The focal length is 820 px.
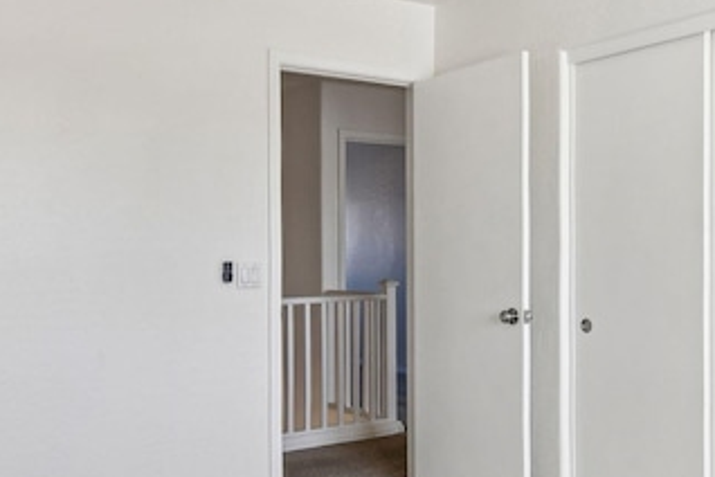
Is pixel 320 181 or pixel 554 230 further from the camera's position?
pixel 320 181

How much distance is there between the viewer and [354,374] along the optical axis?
540 centimetres

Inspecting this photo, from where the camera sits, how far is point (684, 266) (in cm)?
297

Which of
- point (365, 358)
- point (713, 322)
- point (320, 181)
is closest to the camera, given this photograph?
point (713, 322)

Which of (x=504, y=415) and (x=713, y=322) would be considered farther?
(x=504, y=415)

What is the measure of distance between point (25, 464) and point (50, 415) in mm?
203

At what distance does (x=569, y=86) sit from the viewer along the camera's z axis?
136 inches

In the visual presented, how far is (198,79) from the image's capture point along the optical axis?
3572mm

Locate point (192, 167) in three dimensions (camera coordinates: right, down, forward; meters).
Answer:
(-0.69, -0.29, 3.54)

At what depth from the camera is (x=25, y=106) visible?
10.5 ft

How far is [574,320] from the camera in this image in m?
3.40

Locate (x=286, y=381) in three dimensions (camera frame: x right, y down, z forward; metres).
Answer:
(-0.44, 0.91, 5.16)

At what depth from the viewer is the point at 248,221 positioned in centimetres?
366

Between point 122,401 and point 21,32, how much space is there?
1463 millimetres

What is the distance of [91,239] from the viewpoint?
130 inches

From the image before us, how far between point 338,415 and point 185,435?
207 centimetres

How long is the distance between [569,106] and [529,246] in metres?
0.60

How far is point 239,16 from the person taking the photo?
3678 mm

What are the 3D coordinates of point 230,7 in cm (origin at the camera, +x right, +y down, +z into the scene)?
(-54, -98, 366)

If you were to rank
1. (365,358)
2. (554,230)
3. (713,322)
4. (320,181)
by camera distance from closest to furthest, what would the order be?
(713,322), (554,230), (365,358), (320,181)

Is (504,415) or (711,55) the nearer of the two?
(711,55)

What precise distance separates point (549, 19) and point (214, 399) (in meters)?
2.17

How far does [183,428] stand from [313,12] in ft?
6.39
